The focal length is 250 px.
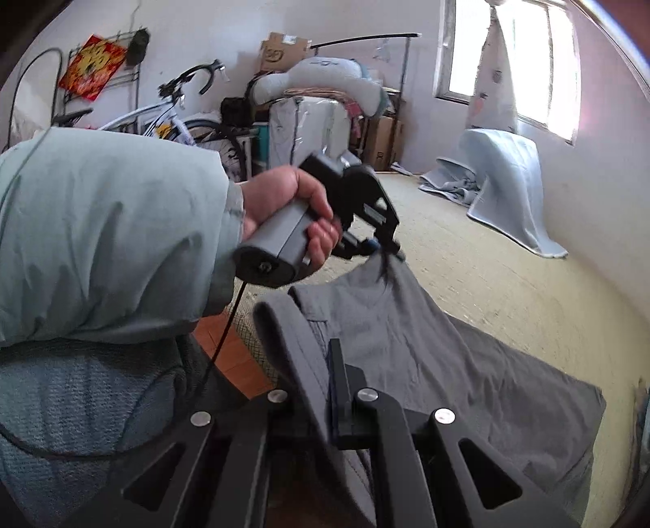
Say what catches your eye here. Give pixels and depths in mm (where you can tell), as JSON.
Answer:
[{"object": "pale green mat", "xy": [508, 268], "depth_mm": 488}, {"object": "bicycle", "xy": [170, 113], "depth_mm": 873}, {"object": "light blue blanket", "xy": [504, 186], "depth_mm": 763}, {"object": "window", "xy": [534, 64]}, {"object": "grey garment", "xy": [425, 357]}]

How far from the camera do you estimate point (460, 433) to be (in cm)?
5.5

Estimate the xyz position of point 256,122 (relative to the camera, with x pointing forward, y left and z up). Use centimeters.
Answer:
(140.2, 43.4, 108.7)

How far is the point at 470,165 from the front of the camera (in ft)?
2.97

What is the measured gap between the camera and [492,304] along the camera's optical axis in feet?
1.21

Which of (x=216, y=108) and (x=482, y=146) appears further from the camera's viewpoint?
(x=216, y=108)

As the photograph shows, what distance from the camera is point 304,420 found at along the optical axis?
0.241 ft

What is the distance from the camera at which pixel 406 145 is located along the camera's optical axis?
1.43 metres

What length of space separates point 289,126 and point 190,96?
0.88m

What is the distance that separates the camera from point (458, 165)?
3.106 feet

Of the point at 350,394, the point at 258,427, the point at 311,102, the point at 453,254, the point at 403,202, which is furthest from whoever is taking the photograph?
the point at 311,102

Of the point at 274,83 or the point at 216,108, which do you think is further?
the point at 216,108

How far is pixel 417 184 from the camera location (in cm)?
101.5

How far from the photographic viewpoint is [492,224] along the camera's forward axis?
28.71 inches

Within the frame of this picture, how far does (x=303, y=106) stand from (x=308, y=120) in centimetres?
7.9

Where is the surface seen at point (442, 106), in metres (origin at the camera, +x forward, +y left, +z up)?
(1.127, -0.752, 1.090)

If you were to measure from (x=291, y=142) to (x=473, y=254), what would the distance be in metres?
0.96

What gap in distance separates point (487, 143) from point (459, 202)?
0.34m
